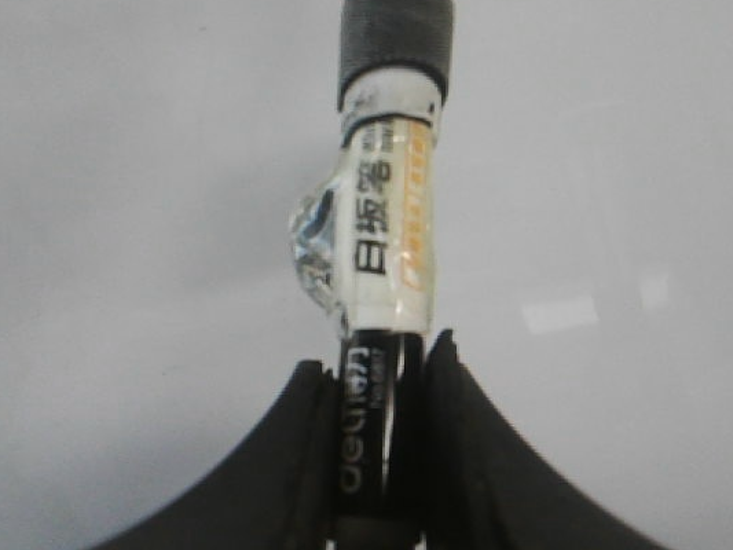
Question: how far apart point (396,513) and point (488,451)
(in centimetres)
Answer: 2.4 cm

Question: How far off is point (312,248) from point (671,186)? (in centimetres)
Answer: 18.8 cm

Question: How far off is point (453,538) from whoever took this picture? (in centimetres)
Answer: 8.5 cm

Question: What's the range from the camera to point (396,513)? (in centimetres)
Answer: 10.4 cm

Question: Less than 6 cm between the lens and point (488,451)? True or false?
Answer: False

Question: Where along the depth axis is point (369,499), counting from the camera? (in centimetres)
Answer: 10.4 cm

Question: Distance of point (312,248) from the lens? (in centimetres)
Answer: 12.7 cm

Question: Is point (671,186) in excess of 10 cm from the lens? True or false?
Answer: True

